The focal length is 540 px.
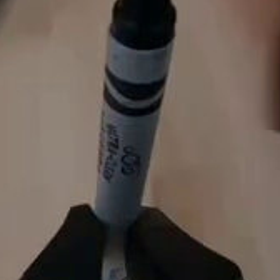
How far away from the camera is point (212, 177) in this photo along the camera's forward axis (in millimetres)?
289

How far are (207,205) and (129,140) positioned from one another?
0.673 feet

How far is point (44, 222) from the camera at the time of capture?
0.279 meters

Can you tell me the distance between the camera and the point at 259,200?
28.3cm

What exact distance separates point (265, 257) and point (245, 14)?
148 millimetres

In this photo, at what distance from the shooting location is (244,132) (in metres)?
0.300

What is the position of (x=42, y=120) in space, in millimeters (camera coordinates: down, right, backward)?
(-11, -56, -306)

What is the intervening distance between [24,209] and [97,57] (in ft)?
0.337

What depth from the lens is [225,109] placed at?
0.307m

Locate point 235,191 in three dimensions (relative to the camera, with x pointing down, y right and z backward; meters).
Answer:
(0.026, 0.048, -0.286)

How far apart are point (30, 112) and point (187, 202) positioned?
0.337 ft

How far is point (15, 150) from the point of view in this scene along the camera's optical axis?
29.8 centimetres

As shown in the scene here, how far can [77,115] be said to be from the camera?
1.007ft

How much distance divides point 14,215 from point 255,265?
0.124 meters

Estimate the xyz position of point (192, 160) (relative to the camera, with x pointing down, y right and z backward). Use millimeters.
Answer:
(11, 27, -294)

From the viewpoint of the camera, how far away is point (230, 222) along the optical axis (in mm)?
278

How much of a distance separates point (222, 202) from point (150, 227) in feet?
0.631

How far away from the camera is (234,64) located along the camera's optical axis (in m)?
0.320
